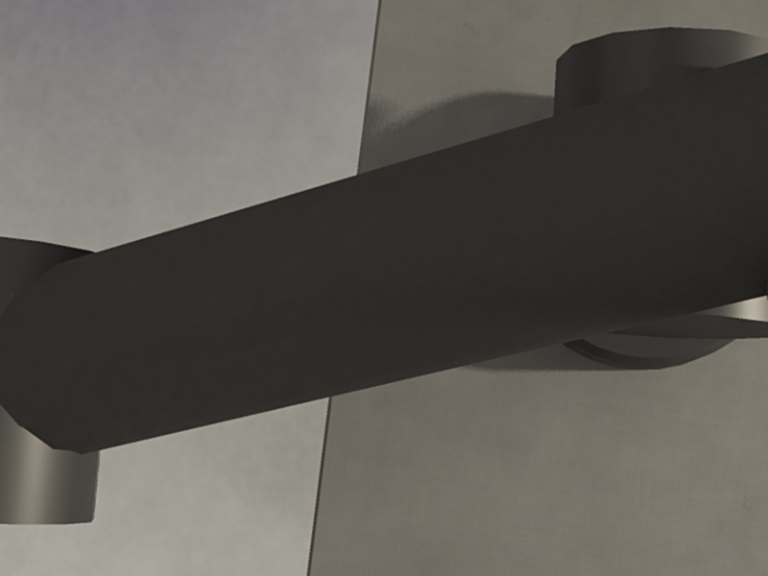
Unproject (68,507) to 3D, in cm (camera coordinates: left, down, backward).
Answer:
(12.7, 8.9, -52.8)

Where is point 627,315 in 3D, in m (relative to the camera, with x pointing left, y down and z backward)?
(-0.082, 0.009, -0.440)

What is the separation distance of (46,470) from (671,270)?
10.20 inches

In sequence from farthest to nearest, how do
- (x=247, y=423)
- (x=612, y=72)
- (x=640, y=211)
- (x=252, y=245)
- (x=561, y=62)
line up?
(x=247, y=423)
(x=561, y=62)
(x=612, y=72)
(x=252, y=245)
(x=640, y=211)

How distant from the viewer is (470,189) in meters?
0.441

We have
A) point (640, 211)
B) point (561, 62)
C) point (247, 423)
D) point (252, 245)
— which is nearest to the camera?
point (640, 211)

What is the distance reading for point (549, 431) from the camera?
64.9 centimetres

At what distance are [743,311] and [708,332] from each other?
62 millimetres

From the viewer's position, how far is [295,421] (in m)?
1.498

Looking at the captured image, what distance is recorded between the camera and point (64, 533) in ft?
4.921

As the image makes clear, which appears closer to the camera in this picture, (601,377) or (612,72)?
(612,72)

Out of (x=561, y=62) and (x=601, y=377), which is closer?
(x=561, y=62)

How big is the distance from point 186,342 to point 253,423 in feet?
3.400

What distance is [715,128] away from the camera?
410 millimetres

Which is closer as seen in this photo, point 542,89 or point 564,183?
point 564,183

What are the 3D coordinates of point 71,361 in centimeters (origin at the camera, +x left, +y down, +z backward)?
(11.8, 2.8, -49.4)

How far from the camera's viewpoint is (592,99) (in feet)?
1.719

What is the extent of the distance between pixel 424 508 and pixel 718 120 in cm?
30.0

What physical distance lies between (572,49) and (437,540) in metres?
0.254

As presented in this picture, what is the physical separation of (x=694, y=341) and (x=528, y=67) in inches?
6.55

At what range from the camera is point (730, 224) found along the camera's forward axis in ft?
1.342

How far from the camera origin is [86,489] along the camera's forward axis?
0.541 metres

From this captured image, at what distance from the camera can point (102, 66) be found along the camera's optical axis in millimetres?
1566
